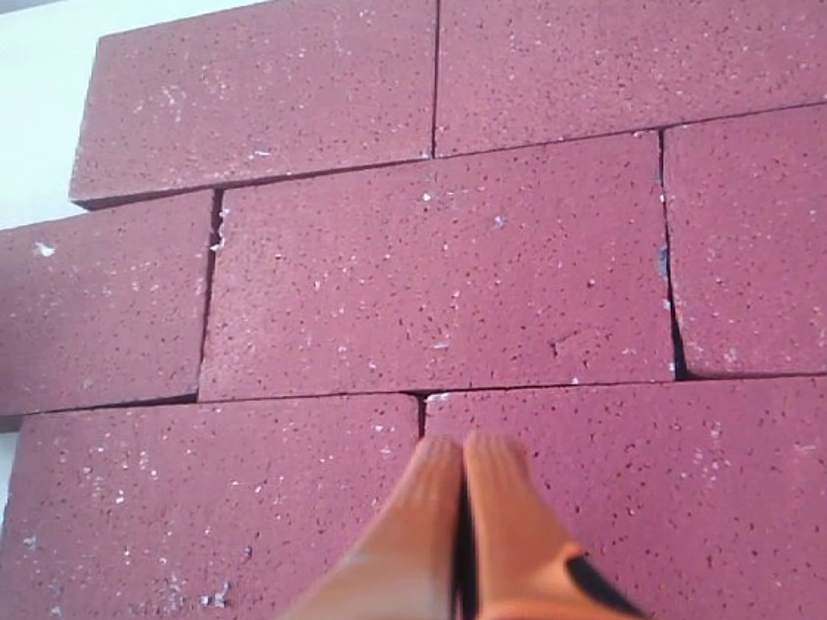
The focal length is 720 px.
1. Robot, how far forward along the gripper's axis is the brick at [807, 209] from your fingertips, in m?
The forward offset of the brick at [807, 209] from the gripper's fingertips along the gripper's axis is 0.197 metres.
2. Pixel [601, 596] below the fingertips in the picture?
Yes.
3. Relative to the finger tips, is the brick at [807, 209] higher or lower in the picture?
The brick at [807, 209] is higher in the picture.
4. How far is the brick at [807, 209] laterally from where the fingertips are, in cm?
The side offset from the fingertips to the brick at [807, 209] works out to 14.4 centimetres right.
